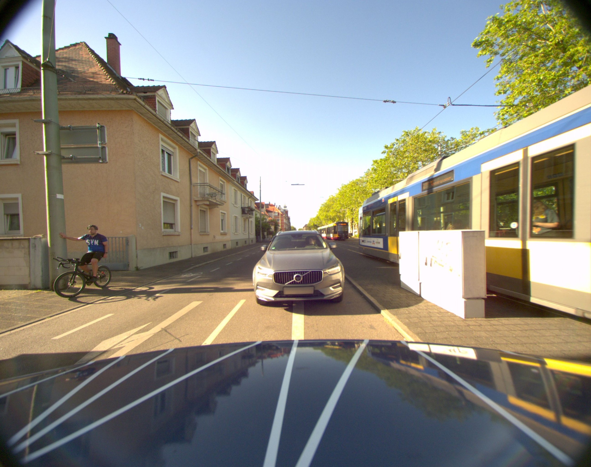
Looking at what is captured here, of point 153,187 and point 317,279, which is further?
point 153,187

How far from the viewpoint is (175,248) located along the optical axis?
39.8 feet

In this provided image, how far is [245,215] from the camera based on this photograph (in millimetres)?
26832

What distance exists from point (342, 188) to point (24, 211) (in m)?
58.6

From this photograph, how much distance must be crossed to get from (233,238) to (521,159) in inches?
881

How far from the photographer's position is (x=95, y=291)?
6172mm

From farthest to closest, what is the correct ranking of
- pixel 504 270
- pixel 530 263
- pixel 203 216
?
pixel 203 216 > pixel 504 270 > pixel 530 263

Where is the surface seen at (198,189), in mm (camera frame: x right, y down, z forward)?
(-7025, -3326, 14830)

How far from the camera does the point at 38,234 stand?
927 cm

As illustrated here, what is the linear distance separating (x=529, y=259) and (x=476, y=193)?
1.70 m

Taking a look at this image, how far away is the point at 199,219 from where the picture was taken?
15560 millimetres

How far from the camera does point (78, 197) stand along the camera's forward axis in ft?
30.1

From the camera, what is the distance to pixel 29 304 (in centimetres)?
521

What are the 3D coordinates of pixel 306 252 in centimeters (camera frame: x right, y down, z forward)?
(26, 44, 539)

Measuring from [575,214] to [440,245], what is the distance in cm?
152

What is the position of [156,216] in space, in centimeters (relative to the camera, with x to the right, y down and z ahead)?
(-722, -100, 1066)

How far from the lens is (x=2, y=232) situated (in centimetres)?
944

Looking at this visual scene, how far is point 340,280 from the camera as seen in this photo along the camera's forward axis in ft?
13.8

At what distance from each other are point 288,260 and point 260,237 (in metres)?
34.8

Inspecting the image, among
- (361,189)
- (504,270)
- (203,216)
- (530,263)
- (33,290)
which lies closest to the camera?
(530,263)

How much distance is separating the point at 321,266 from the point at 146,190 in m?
10.1

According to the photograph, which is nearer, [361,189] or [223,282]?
[223,282]

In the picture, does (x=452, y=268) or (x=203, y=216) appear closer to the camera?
(x=452, y=268)
